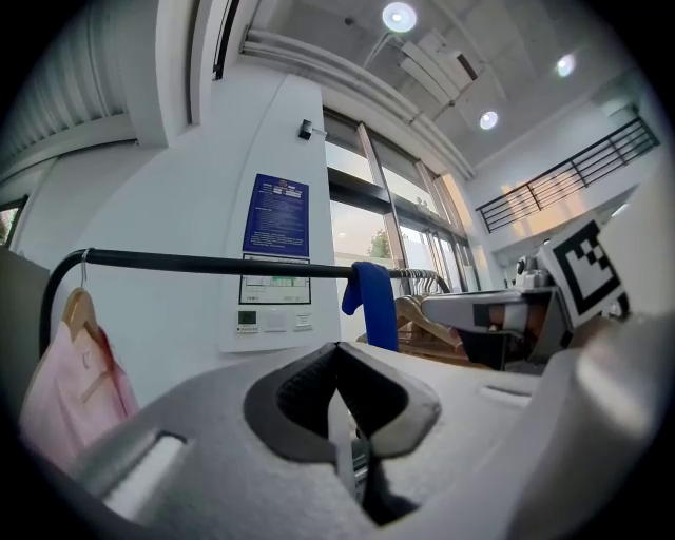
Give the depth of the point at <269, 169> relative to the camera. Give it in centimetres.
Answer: Approx. 76.7cm
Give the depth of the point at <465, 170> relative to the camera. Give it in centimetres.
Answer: Approx. 365.3cm
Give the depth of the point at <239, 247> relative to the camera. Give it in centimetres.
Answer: Approx. 59.8cm
